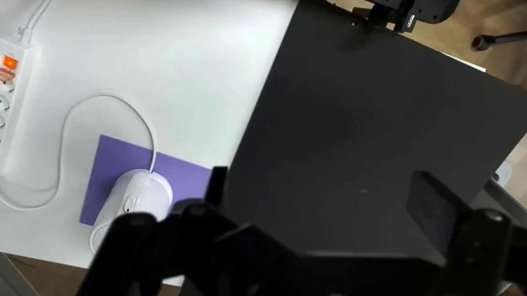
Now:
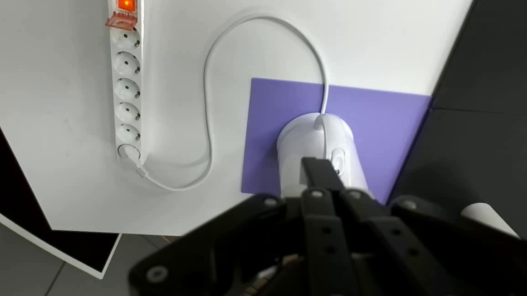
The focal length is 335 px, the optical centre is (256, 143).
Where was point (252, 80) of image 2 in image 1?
[101, 136]
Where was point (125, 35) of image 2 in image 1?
[4, 82]
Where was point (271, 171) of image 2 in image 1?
hidden
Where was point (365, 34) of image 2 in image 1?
[183, 124]
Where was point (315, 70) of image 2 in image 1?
[147, 139]
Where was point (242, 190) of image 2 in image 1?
[81, 221]
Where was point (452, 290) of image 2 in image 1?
on the gripper
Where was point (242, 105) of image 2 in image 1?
[90, 152]
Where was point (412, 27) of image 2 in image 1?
[213, 127]
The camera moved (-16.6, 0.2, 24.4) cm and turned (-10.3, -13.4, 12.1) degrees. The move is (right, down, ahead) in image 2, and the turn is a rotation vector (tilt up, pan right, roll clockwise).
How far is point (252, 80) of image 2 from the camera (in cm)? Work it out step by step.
Match in image 1: (101, 136)
Lens distortion: small
Without the rotation = (101, 136) rotated by (10.3, 13.4, -12.1) degrees = (182, 101)
Disparity in x = 182 - 252 = -70 px
Pixels from centre = 182 - 256 = -74 px
Depth = (focal length · move right - pixels from centre · move ahead) / disparity = (335 · (-16.6) - (-74) · 24.4) / (-70) = (-5561 - (-1805.6)) / (-70) = -3755.4 / (-70) = 53.6 cm
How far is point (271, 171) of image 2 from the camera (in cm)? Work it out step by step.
Match in image 1: hidden, so can't triangulate
Estimated depth ≈ 64.7 cm
